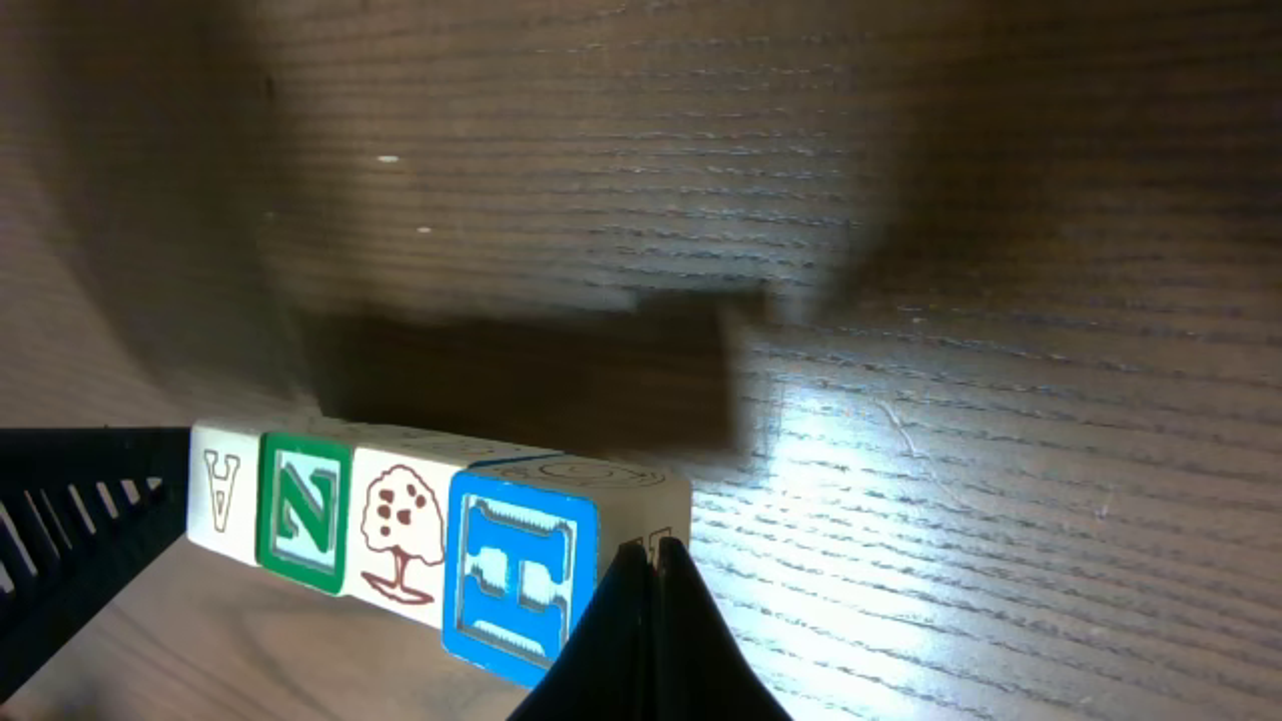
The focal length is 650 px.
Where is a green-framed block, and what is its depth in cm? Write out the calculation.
Pixel: (305, 463)
Edge pixels: (298, 581), (307, 437)
Size in pixels = sqrt((307 - 298)**2 + (581 - 437)**2) = 144 px
Physical size ~ 3.0 cm
Depth = focal length * physical size / size in pixels = 650 * 3.0 / 144 = 13.5 cm
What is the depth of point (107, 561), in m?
0.150
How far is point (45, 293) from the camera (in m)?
0.222
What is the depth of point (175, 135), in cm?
17.2
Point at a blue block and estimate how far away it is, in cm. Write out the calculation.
Pixel: (523, 529)
Edge pixels: (492, 672), (533, 490)
Size in pixels = sqrt((533 - 492)**2 + (672 - 490)**2) = 187 px
Physical size ~ 3.1 cm
Depth = focal length * physical size / size in pixels = 650 * 3.1 / 187 = 10.8 cm
